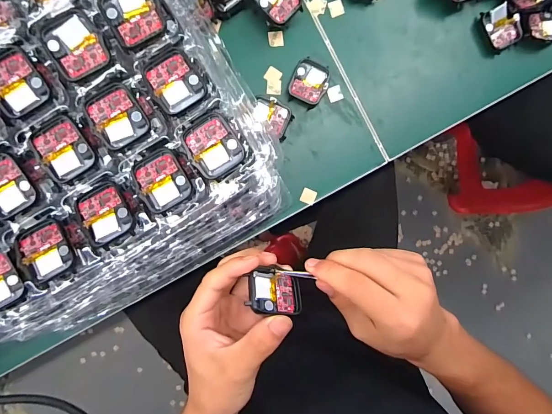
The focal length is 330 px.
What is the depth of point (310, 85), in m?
0.347
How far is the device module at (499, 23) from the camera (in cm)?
36.4
